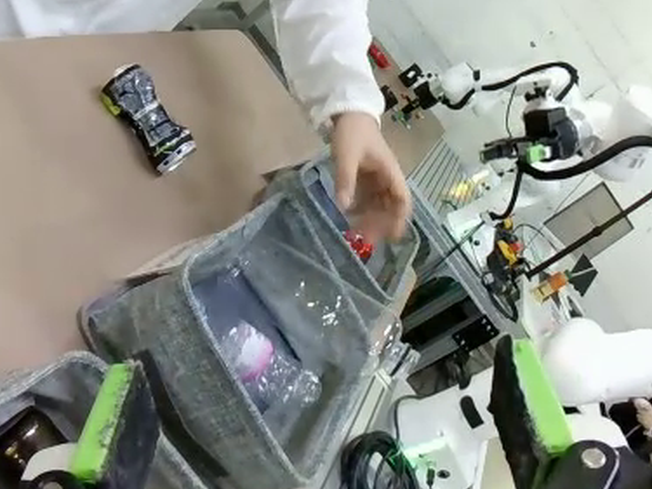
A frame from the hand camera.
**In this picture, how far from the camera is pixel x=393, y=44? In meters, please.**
Roughly 3.39 m.

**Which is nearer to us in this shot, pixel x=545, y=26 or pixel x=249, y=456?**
Pixel x=249, y=456.

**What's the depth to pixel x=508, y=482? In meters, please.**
Roughly 1.21 m.

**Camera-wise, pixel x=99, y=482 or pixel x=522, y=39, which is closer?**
Pixel x=99, y=482.

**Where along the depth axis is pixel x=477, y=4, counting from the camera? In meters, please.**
Roughly 3.16 m.

